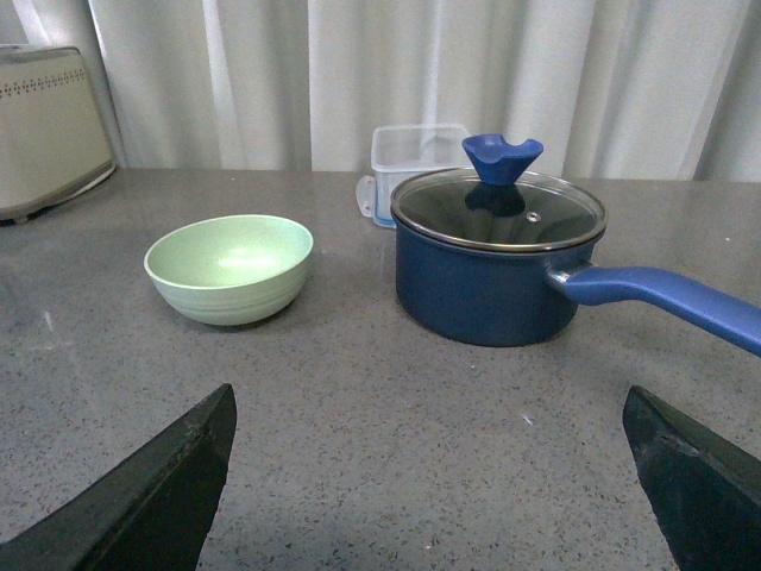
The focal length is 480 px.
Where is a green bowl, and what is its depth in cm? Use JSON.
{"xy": [231, 270], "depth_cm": 43.8}
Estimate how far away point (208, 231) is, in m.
0.43
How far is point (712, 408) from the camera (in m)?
0.31
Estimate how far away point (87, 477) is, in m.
0.26
